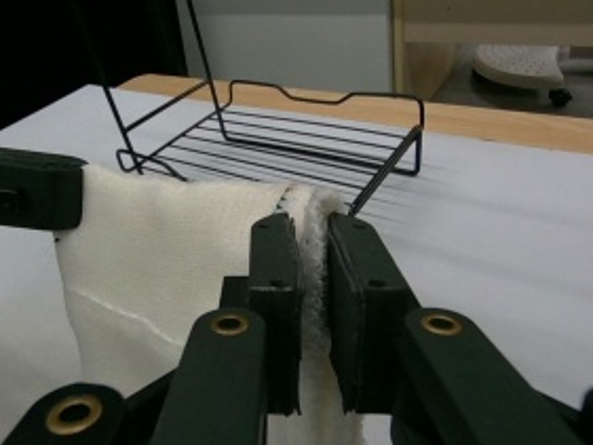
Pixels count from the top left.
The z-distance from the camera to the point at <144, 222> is 15.0 centimetres.
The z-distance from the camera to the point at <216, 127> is 48.6 centimetres.
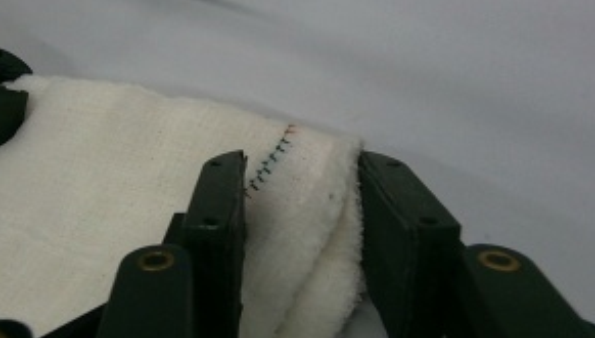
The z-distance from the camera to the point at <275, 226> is 8.6 centimetres.
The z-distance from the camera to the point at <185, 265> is 6.3 centimetres.
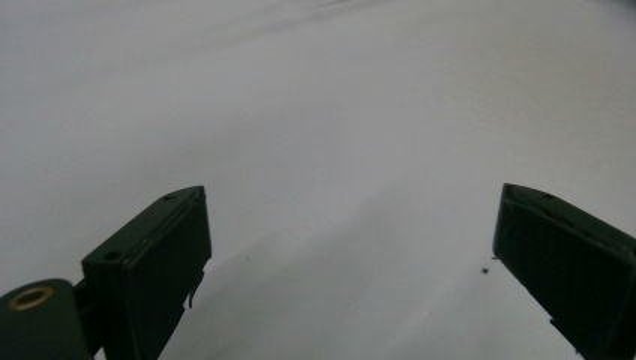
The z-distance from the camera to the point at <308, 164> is 15.6 centimetres.
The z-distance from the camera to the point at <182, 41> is 19.6 centimetres.
